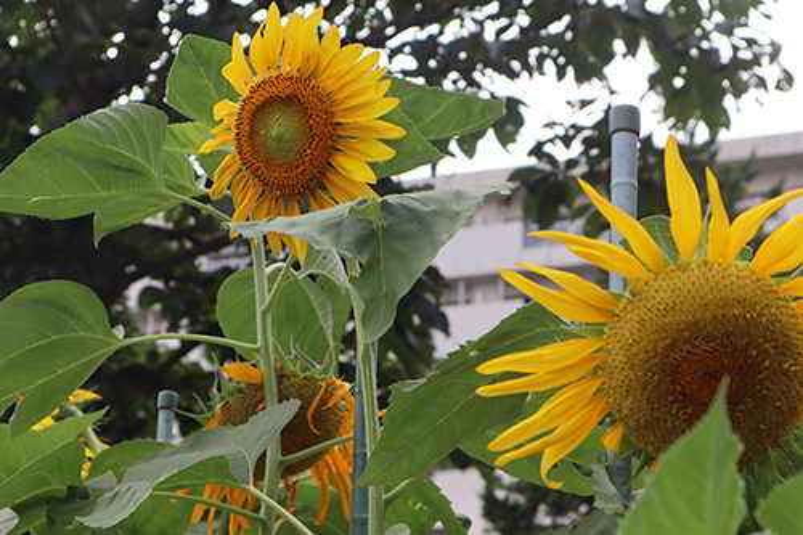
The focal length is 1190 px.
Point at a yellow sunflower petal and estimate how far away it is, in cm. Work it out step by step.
Location: (543, 357)
Endpoints: (477, 370), (604, 344)
Size in the image = sqrt((604 - 477)**2 + (370 - 344)**2) = 130 px
True size ~ 9.1 cm
Depth = focal length * true size / size in the image = 1190 * 9.1 / 130 = 83.3 cm
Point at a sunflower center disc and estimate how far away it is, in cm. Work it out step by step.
Location: (285, 134)
Endpoints: (278, 71), (291, 196)
Size in the image = sqrt((291 - 278)**2 + (196 - 71)**2) = 126 px
True size ~ 10.5 cm
Depth = focal length * true size / size in the image = 1190 * 10.5 / 126 = 99.2 cm
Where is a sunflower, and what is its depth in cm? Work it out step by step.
Location: (294, 439)
Endpoints: (211, 532), (338, 381)
Size in the image = sqrt((338 - 211)**2 + (532 - 381)**2) = 197 px
True size ~ 18.6 cm
Depth = focal length * true size / size in the image = 1190 * 18.6 / 197 = 112.4 cm
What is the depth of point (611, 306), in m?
0.851
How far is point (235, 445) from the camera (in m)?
0.966
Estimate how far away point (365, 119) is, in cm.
97.1
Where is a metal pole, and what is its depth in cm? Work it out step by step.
Location: (630, 208)
Endpoints: (623, 105), (623, 506)
Size in the image = 506 - 105 = 401 px
True size ~ 34.3 cm
Depth = focal length * true size / size in the image = 1190 * 34.3 / 401 = 101.8 cm
